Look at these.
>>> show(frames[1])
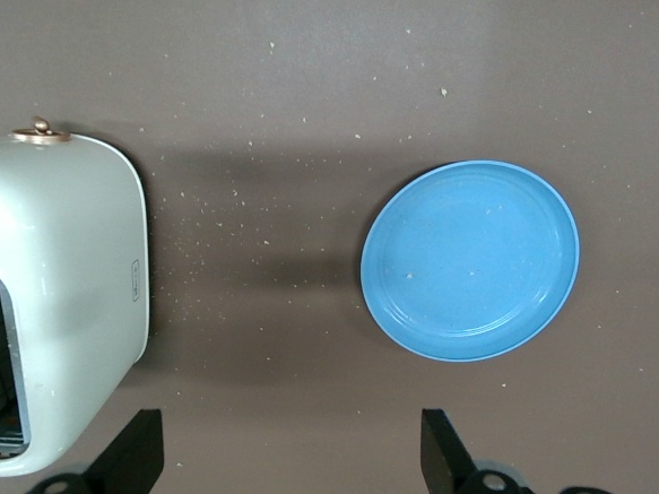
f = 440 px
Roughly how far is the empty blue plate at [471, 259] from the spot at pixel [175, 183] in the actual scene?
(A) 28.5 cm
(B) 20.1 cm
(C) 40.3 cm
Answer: (A)
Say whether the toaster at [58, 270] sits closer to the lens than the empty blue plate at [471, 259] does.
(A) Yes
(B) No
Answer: (A)
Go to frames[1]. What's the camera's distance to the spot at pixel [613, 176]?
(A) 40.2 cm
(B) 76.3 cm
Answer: (A)
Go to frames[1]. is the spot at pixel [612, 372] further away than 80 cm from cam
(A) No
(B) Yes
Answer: (A)
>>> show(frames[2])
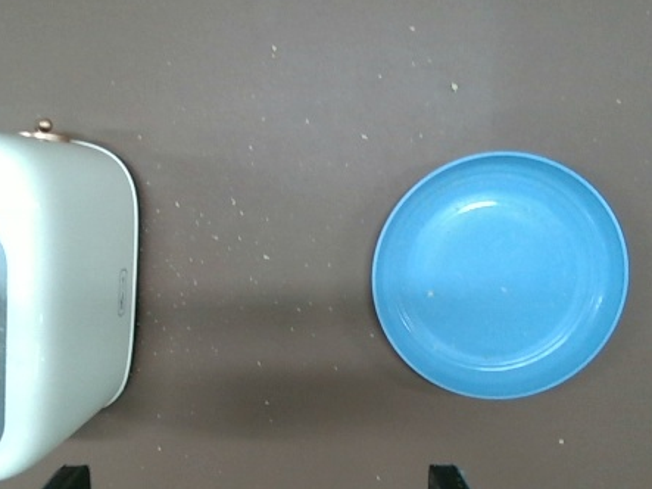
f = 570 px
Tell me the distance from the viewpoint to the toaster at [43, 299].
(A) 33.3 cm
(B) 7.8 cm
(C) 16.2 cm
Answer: (A)
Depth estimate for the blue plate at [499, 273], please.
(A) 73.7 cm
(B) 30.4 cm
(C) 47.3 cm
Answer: (C)
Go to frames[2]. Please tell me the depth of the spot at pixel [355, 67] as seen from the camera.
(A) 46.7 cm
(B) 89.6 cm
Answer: (A)
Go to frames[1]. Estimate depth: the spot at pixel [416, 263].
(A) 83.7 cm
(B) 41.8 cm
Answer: (B)
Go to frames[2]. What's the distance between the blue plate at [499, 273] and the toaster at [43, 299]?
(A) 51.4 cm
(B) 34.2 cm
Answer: (B)
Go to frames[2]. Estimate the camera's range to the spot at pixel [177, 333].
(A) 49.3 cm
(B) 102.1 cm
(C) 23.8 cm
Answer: (A)
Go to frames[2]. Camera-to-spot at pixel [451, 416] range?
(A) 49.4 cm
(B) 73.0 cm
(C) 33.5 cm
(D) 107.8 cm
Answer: (A)
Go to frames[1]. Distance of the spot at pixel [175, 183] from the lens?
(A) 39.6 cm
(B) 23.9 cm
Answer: (A)
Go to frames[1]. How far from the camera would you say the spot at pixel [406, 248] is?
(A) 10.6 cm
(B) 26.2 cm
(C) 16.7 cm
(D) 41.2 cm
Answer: (D)
